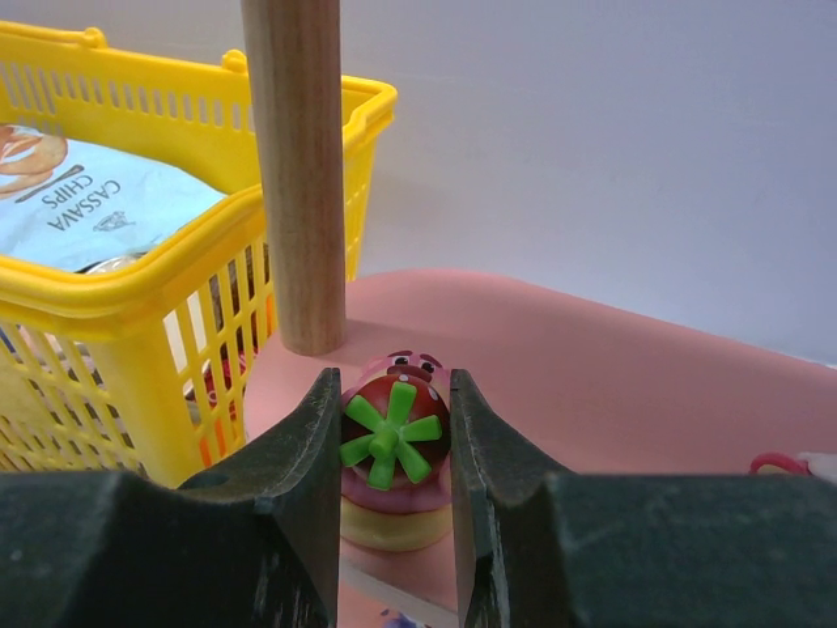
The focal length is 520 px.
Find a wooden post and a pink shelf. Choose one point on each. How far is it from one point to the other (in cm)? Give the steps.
Wooden post: pixel (294, 170), depth ≈ 17.4 cm
Pink shelf: pixel (615, 366), depth ≈ 23.3 cm
Offset in the image plane ≈ 15.0 cm
Depth offset = 23.3 - 17.4 = 5.9 cm
Distance = sqrt(offset in the image plane^2 + depth offset^2) = sqrt(15.0^2 + 5.9^2) = 16.1 cm
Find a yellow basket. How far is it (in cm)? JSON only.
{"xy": [131, 301], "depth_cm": 18.1}
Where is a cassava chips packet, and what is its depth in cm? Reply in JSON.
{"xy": [79, 209], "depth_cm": 40.8}
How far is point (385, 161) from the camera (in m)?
0.532
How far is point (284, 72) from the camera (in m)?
0.154
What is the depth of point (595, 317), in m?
0.263
